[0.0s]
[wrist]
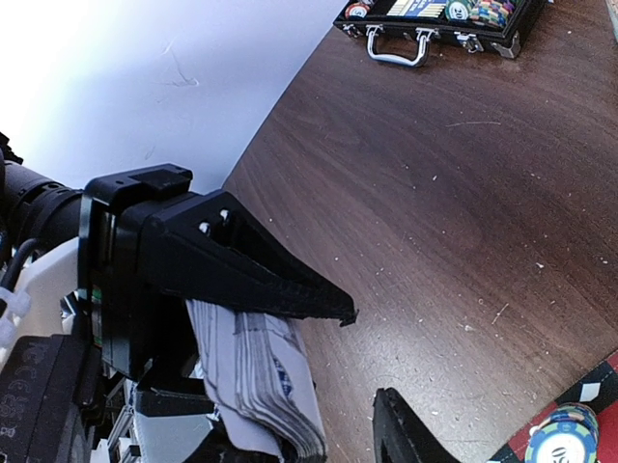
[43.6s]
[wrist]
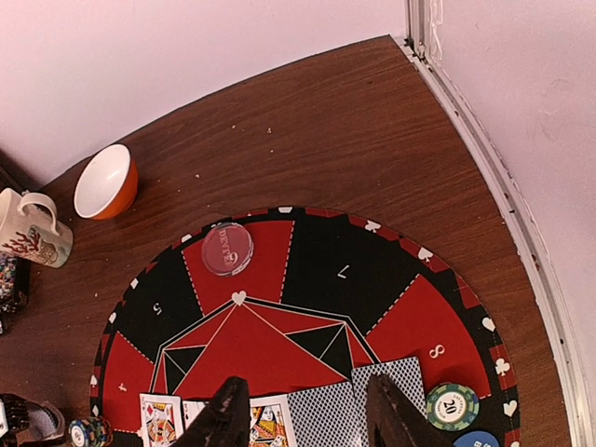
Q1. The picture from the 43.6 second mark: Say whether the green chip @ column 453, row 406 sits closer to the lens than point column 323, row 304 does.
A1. yes

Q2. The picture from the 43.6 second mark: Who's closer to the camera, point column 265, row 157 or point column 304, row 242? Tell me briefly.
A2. It looks like point column 304, row 242 is nearer.

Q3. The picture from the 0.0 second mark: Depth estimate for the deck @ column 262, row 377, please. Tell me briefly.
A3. I'd estimate 78 millimetres.

